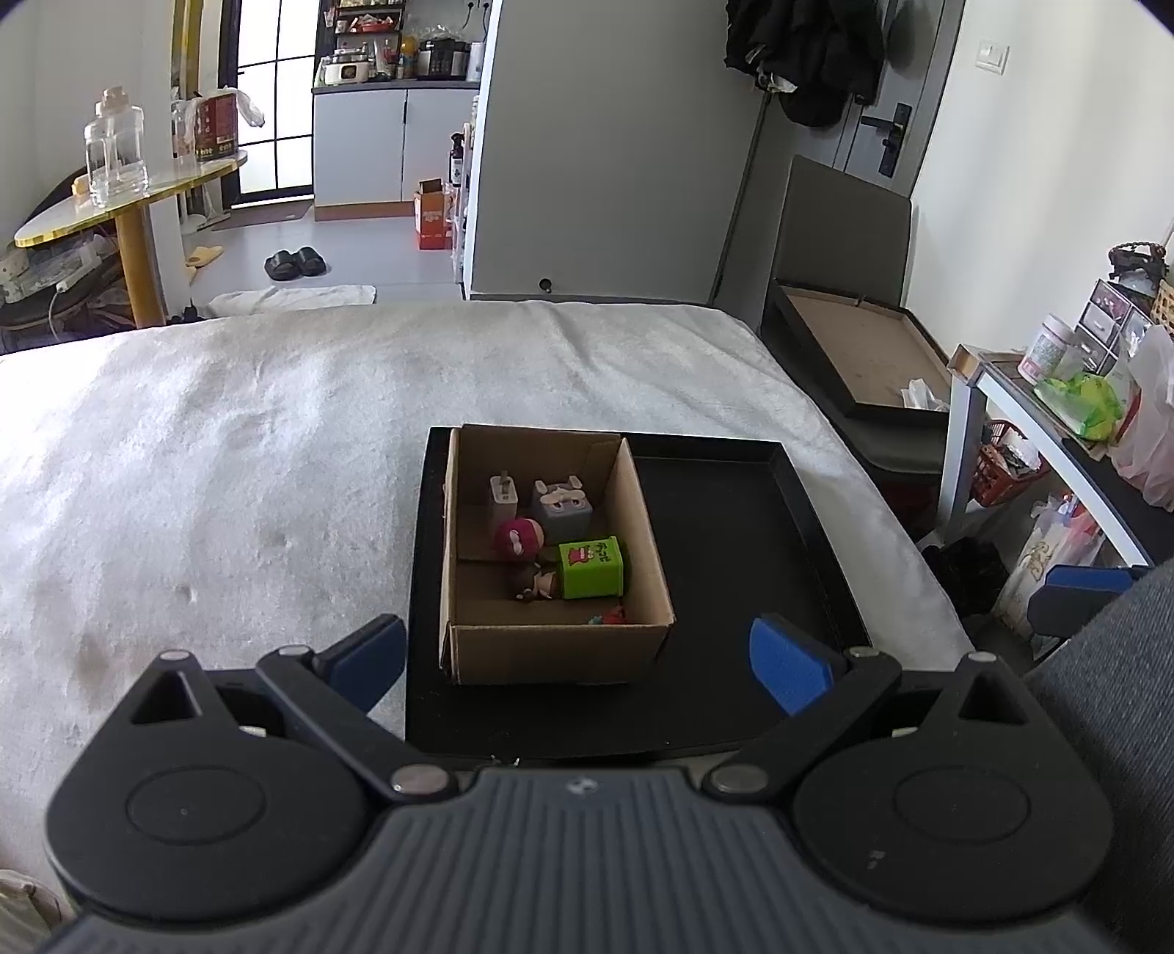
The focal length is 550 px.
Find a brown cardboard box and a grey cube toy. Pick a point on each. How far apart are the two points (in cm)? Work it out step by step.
Brown cardboard box: at (495, 637), depth ~ 30.9 cm
Grey cube toy: at (564, 511), depth ~ 44.3 cm
Offset in the image plane ~ 7.7 cm
Depth offset = 44.3 - 30.9 = 13.4 cm
Distance = sqrt(offset in the image plane**2 + depth offset**2) = sqrt(7.7**2 + 13.4**2) = 15.5 cm
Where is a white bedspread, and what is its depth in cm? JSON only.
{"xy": [210, 488], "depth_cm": 45.3}
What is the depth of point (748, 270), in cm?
163.9
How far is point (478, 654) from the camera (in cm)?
31.9
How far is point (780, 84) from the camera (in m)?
1.028
